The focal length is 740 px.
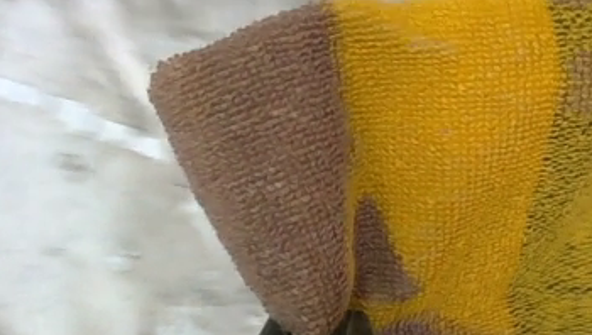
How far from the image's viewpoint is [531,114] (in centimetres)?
14.7

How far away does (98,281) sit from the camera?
0.209m

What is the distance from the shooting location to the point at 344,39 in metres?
0.133

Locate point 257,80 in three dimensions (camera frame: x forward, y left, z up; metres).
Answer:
(0.128, 0.006, 0.015)

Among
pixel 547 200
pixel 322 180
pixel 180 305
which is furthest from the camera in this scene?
pixel 180 305

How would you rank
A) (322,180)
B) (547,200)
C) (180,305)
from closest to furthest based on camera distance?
(322,180) < (547,200) < (180,305)

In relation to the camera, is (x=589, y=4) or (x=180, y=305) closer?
(x=589, y=4)

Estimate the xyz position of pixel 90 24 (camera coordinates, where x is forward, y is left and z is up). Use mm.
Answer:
(205, 54, 38)

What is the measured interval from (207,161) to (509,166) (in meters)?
0.065

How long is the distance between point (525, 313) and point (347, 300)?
6.1 cm

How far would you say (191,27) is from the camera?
0.654ft

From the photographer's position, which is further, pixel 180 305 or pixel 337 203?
pixel 180 305

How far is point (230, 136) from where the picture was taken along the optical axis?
127 millimetres

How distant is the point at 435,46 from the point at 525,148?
31 mm

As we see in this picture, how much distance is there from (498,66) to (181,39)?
91 millimetres

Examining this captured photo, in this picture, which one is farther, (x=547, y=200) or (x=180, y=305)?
(x=180, y=305)

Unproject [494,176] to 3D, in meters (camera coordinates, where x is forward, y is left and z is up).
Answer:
(0.152, -0.042, -0.002)

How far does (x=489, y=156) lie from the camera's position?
0.149 meters

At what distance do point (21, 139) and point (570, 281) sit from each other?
0.151m

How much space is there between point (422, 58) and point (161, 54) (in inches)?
3.40

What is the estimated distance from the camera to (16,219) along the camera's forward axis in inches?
8.35

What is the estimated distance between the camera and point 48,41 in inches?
8.15

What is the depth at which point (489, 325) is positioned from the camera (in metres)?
0.171
